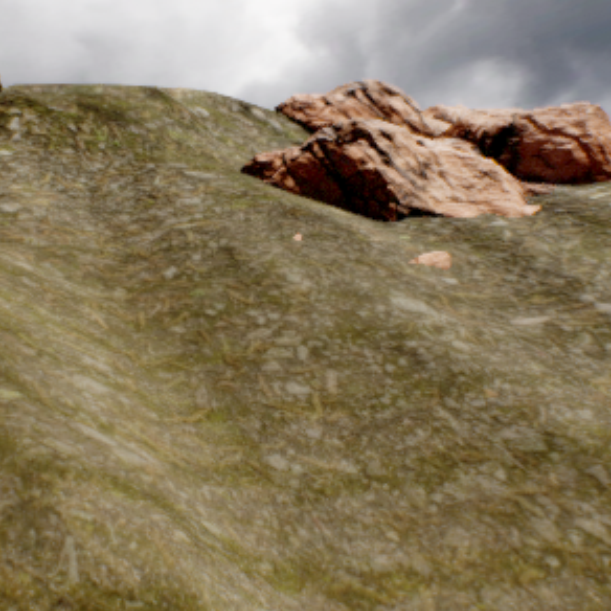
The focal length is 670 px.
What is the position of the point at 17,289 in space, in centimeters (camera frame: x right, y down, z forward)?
(-1055, -63, 2355)

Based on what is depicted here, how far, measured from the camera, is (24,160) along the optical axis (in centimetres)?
4180

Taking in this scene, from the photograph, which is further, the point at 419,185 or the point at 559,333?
the point at 419,185

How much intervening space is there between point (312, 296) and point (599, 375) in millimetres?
11028

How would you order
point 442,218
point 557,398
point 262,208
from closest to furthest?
point 557,398 < point 262,208 < point 442,218

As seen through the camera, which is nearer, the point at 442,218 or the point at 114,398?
the point at 114,398

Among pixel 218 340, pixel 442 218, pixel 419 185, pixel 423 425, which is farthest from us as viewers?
pixel 419 185

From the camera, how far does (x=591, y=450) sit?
2110 centimetres

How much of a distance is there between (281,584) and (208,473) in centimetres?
375

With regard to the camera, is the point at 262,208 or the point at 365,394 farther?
the point at 262,208

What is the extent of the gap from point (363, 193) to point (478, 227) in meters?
7.11

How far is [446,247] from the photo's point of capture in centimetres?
3589

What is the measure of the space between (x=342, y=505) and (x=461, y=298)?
1459 cm

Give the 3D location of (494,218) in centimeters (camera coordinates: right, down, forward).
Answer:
(1078, -522, 3976)

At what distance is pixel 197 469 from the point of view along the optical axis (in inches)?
718

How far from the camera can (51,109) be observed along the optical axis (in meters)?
47.7

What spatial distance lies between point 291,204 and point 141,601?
2850cm

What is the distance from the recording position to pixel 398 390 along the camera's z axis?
23140 mm

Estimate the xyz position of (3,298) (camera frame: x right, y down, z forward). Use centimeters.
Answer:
(-1041, -30, 2209)

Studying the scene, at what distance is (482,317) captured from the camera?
1142 inches

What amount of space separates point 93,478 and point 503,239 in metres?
27.9

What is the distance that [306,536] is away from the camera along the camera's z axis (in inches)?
676

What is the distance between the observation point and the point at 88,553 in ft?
41.9
